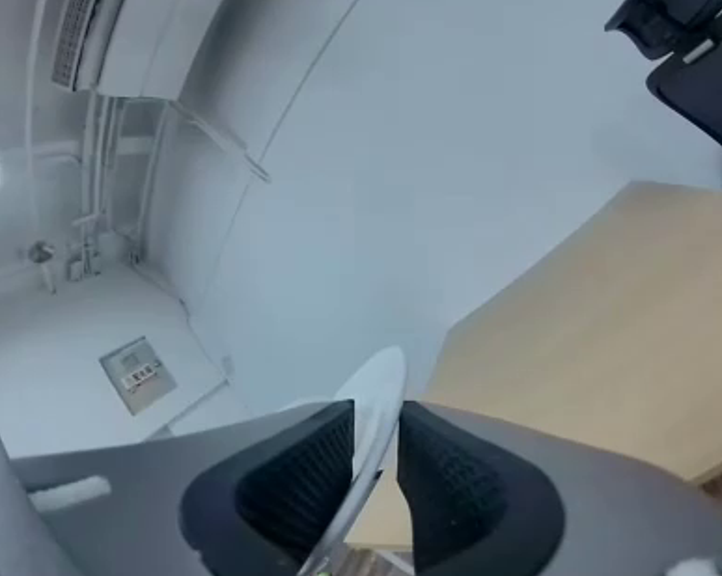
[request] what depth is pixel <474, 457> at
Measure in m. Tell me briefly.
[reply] Pixel <474, 457> is at a depth of 0.06 m.
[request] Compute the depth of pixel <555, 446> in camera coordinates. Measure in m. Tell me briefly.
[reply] Seen from the camera, pixel <555, 446> lies at a depth of 0.06 m.
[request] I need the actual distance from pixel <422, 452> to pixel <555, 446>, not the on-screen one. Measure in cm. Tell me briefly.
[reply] Pixel <422, 452> and pixel <555, 446> are 4 cm apart.
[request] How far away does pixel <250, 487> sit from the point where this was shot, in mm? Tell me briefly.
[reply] Pixel <250, 487> appears at a camera distance of 57 mm.
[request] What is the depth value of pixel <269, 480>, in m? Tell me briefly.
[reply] Along the camera's viewing axis, pixel <269, 480> is 0.06 m out.
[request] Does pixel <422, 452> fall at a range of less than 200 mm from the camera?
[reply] Yes.
